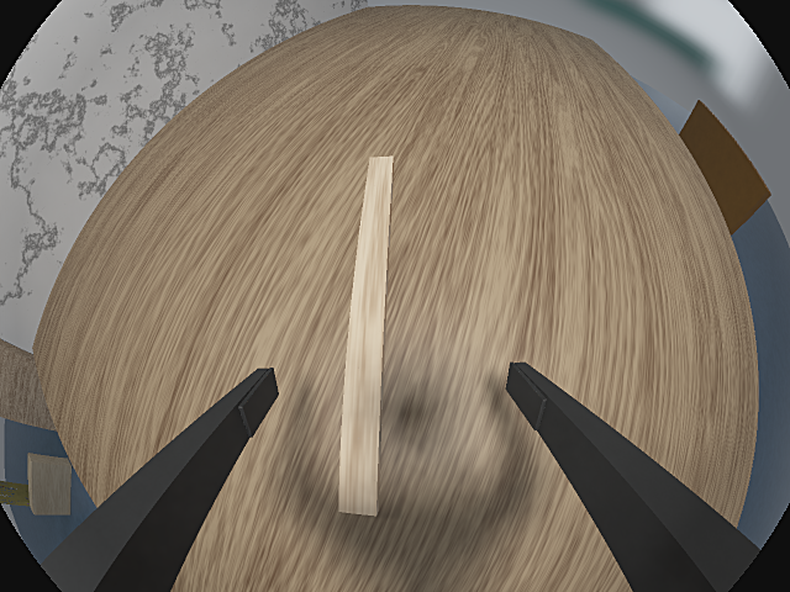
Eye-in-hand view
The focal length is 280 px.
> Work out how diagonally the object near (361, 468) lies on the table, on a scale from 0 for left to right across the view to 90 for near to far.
88°
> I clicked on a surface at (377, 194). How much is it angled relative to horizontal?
0°
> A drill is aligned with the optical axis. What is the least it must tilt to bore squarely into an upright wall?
65°
